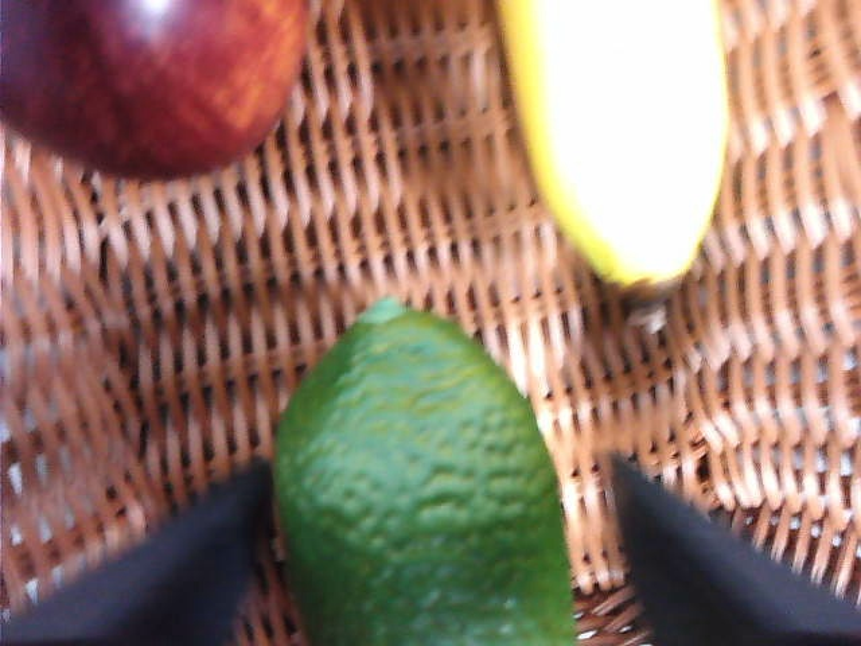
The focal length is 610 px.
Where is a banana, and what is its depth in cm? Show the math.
Pixel: (622, 128)
Opposite edges: (526, 145), (726, 138)
Span in pixels = √((726 - 526)² + (145 - 138)²) = 200 px
Real span ≈ 3.9 cm
Depth = focal length · real span / span in pixels = 610 · 3.9 / 200 = 11.9 cm
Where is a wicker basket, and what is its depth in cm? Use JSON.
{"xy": [404, 230], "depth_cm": 14.6}
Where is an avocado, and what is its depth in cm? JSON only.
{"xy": [420, 487], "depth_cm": 9.6}
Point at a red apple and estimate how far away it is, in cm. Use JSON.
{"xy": [147, 76], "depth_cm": 9.3}
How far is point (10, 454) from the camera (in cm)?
11.5
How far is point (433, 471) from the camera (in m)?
0.097
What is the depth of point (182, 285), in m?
0.142
